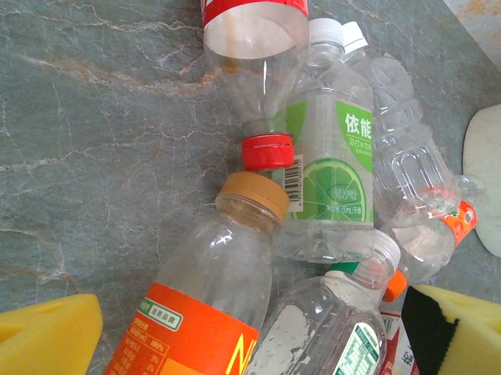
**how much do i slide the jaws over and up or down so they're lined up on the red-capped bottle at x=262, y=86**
That's 0.6 centimetres to the right and 4.8 centimetres up.

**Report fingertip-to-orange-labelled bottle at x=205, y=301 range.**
Distance is 4.0 centimetres.

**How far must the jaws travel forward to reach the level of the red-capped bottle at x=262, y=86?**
Approximately 11.2 centimetres.

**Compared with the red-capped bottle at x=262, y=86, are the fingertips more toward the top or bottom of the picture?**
The fingertips are closer to the bottom edge than the red-capped bottle at x=262, y=86.

